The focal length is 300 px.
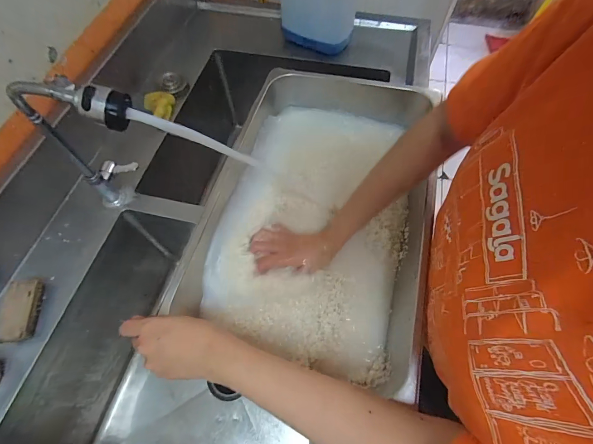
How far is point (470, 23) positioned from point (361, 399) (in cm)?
266.7

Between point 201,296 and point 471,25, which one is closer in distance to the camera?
point 201,296

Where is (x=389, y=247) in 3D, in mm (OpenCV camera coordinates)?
(156, 42, 507)

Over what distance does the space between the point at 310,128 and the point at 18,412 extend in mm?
702

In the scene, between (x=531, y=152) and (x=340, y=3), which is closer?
(x=531, y=152)

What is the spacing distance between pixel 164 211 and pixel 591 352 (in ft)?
2.049

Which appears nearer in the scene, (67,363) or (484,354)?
(484,354)

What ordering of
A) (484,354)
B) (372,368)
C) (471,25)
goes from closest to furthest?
(484,354)
(372,368)
(471,25)

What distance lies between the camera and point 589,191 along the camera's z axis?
192 millimetres

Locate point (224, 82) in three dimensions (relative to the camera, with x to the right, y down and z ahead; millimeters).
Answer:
(-216, -418, 907)

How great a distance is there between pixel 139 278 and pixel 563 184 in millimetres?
766

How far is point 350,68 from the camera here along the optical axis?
0.802 meters

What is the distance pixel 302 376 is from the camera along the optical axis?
31.6cm

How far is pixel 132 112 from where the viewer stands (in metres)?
0.377

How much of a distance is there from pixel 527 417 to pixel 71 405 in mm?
739

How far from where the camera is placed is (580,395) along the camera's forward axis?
166 mm

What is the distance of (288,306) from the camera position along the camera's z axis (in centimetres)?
46.2

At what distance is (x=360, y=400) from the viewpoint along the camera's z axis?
0.961 ft

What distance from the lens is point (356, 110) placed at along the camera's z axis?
1.985 feet

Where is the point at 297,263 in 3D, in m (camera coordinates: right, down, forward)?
(0.002, 0.065, 0.473)

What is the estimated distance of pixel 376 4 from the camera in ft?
3.757

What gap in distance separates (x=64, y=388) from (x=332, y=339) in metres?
0.537

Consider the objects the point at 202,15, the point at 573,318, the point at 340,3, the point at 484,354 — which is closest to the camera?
the point at 573,318
